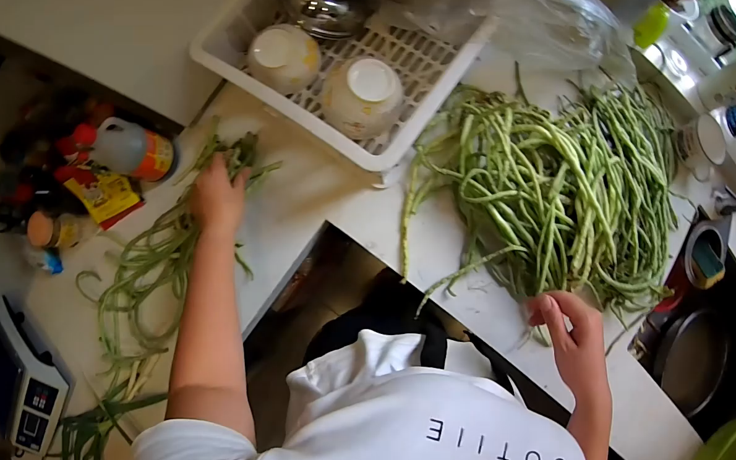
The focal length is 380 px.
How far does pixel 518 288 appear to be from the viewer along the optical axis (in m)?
0.539

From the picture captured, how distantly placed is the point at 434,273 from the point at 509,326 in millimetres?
146

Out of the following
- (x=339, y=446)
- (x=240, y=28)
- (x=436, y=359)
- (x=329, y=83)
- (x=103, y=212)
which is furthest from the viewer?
(x=103, y=212)

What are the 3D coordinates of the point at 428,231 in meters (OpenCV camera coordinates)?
(0.093, 0.002, 0.575)

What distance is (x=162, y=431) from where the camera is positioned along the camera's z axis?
0.241 metres

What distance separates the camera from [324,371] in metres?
0.465

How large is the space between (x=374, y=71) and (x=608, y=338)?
0.551 meters

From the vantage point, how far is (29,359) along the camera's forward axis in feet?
1.804

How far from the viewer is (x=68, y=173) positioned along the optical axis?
525 millimetres

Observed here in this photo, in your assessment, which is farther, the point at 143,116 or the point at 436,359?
the point at 143,116

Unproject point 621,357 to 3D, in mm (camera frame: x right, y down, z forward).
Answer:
(450, 207, 523)

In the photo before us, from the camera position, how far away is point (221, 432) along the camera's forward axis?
0.265m

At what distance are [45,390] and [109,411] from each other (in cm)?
17.9

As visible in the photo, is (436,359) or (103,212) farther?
(103,212)

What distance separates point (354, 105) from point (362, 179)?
0.147 metres

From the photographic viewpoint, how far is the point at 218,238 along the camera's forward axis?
46.2cm

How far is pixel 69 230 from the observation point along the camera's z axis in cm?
59.0

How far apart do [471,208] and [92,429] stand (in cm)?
90.9

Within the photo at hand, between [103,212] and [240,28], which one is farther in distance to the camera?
[103,212]

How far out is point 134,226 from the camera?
0.618 meters

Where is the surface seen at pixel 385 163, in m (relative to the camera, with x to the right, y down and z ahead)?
(0.021, -0.076, 0.435)

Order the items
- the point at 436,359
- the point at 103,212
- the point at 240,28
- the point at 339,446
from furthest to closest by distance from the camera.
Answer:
1. the point at 103,212
2. the point at 240,28
3. the point at 436,359
4. the point at 339,446

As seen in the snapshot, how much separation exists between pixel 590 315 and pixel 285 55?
19.88 inches
